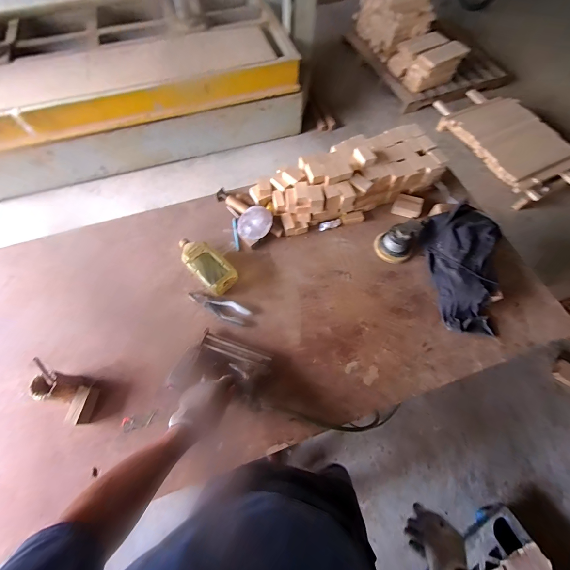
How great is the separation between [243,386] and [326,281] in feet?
1.269

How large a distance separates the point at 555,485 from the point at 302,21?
2771 mm

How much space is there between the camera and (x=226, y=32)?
1706 millimetres

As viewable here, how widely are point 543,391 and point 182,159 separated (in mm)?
2519

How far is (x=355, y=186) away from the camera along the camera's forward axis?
32.61 inches

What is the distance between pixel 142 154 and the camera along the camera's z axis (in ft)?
5.888

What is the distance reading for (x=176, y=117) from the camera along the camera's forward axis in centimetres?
172.1

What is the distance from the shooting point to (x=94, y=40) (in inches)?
67.96

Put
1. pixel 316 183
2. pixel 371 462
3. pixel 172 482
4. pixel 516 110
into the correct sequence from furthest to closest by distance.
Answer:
pixel 516 110
pixel 371 462
pixel 316 183
pixel 172 482

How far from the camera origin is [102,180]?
6.043ft

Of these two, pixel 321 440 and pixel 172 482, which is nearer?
pixel 172 482

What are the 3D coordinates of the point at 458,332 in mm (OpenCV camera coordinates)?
(474, 130, 736)

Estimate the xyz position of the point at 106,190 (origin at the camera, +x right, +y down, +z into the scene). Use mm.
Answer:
(-1243, -660, 1878)

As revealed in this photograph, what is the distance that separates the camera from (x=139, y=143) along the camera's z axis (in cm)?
174.7

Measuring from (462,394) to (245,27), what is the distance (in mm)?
2449

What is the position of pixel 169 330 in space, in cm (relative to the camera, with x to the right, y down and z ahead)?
(-32.5, 12.8, 76.0)

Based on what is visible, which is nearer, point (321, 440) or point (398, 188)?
point (398, 188)

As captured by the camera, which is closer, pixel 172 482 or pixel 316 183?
pixel 172 482

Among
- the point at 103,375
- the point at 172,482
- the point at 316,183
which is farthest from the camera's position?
the point at 316,183

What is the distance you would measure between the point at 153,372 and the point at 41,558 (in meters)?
0.454

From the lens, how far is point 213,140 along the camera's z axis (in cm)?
190.8

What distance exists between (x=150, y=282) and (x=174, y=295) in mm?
96

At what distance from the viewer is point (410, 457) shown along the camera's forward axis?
1247 millimetres
